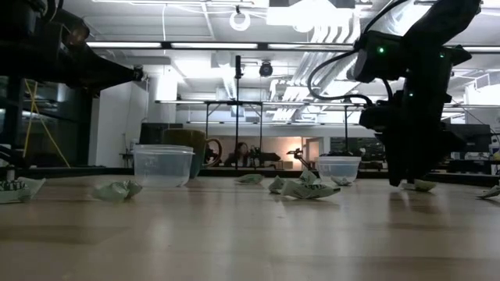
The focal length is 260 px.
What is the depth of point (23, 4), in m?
0.387
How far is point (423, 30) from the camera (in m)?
0.357
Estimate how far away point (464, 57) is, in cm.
36.8
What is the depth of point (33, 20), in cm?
40.4
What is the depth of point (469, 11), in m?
0.361
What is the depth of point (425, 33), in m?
0.356
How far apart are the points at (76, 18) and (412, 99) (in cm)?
52.8
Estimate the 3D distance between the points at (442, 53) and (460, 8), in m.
0.061
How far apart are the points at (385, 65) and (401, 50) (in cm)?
2.9
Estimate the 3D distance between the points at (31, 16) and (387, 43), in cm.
54.6
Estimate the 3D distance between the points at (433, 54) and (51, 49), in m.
0.518
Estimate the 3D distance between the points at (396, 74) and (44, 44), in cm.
48.1
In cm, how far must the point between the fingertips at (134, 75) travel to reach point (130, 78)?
1.4
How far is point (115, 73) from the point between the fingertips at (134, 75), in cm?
3.4
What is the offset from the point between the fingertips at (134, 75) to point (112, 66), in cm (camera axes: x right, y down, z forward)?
-2.3, -0.6, -3.0
